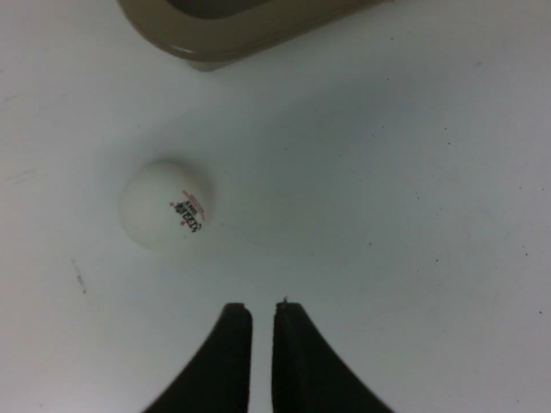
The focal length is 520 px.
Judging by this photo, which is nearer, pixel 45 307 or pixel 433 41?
pixel 45 307

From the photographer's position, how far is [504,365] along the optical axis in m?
0.27

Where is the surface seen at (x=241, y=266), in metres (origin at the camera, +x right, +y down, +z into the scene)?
(-0.016, 0.029, 0.251)

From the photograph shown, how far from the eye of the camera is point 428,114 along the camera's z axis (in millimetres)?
290

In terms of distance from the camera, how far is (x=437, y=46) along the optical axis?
0.30 meters

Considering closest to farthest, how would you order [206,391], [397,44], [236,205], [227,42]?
[206,391]
[227,42]
[236,205]
[397,44]

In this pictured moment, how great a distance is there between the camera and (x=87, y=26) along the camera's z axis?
26.2 cm

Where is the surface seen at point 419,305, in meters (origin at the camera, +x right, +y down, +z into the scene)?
(0.072, 0.050, 0.264)

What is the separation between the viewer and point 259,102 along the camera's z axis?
0.890ft

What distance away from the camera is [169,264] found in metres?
0.24

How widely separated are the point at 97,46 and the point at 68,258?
108 millimetres

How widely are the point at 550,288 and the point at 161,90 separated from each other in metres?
0.23

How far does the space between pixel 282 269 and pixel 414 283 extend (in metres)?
0.07

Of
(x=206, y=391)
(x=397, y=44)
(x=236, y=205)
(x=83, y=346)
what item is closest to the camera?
(x=206, y=391)

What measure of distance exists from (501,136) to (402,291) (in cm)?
10.8

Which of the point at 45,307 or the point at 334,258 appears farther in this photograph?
the point at 334,258

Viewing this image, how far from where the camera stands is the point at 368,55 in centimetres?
29.1

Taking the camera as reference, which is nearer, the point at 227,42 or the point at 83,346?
the point at 227,42

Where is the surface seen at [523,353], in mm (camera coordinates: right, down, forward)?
(126, 75, 270)

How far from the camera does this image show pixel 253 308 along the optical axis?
247 millimetres

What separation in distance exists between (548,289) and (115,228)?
22.5 centimetres

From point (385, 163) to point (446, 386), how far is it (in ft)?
0.38

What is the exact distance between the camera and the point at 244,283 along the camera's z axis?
24.9 cm
